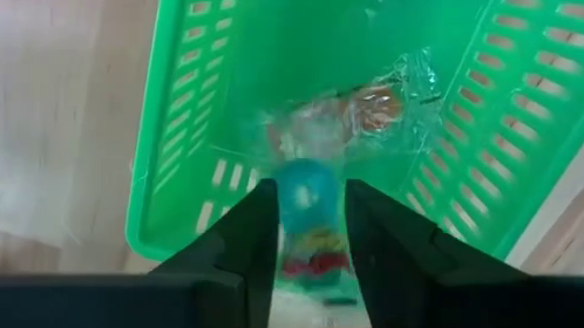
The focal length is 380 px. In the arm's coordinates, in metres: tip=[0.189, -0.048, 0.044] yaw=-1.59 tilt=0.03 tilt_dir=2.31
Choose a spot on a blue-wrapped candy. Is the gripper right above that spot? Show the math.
Blue-wrapped candy: pixel (309, 202)
Where the gripper would land: (312, 195)
Offset right in the picture: about -0.002 m
Offset up in the picture: about 0.001 m
Picture right, in the arm's axes = (cos(yaw), sin(yaw)) = (cos(-1.59), sin(-1.59)) = (-0.019, -1.000)
Picture up, in the arm's axes = (-sin(yaw), cos(yaw)) = (1.000, -0.019)
Move = offset right * picture right + offset up * picture up = -0.002 * (-0.019, -1.000) + 0.001 * (1.000, -0.019) = (0.001, 0.002) m
Target = tip + move = (0.189, -0.048) + (0.001, 0.002) = (0.190, -0.046) m
Distance to move = sqrt(0.001^2 + 0.002^2) = 0.002 m
Lined up (within 0.02 m)? 0.002 < 0.02, so yes
